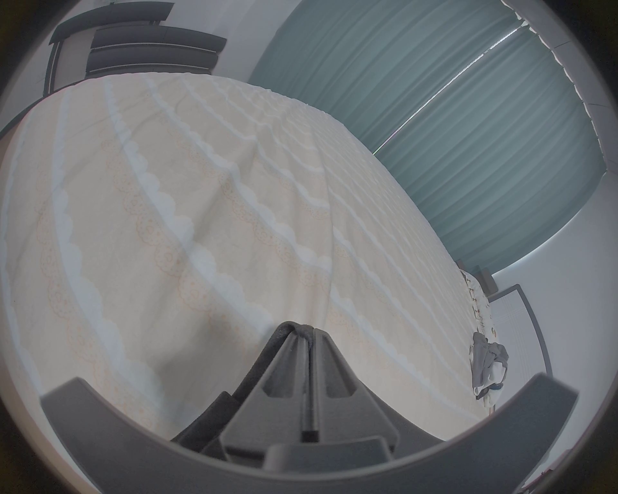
### what is distance of the surface at [182, 297] to the camera
(A) 9 cm
(B) 5 cm
(C) 15 cm
A

### Tell me the distance from the viewpoint to the surface at [294, 260].
(A) 15 cm
(B) 32 cm
A

### is the camera less than 30 cm away from the surface at [448, 277]
(A) No
(B) Yes
A

### Verify: the surface at [327, 179] has smaller depth from the camera than the surface at [389, 286].
(A) No
(B) Yes
A

### Please report the distance between the lens and the surface at [353, 327].
(A) 23 cm
(B) 34 cm
(C) 49 cm
(D) 16 cm
D

### Range to the surface at [289, 384]?
(A) 5 cm
(B) 10 cm
(C) 1 cm
(D) 2 cm
A

### Straight-line distance, the surface at [353, 327] to the surface at [448, 277]?
(A) 128 cm
(B) 403 cm
(C) 227 cm
(D) 72 cm
D

